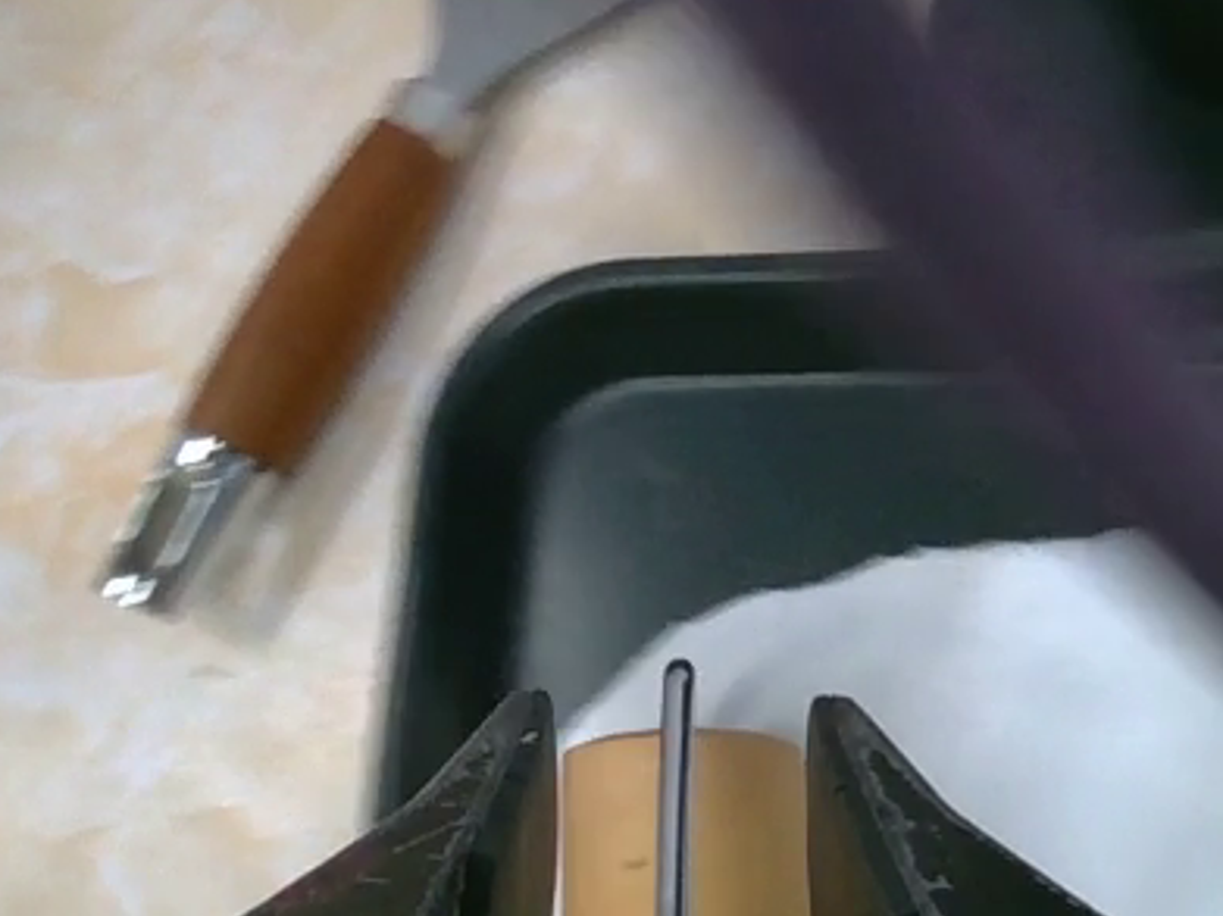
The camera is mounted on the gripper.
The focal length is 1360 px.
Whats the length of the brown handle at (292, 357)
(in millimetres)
75 millimetres
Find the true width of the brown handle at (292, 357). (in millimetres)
24 millimetres
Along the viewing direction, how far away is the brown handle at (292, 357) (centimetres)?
27.0 centimetres
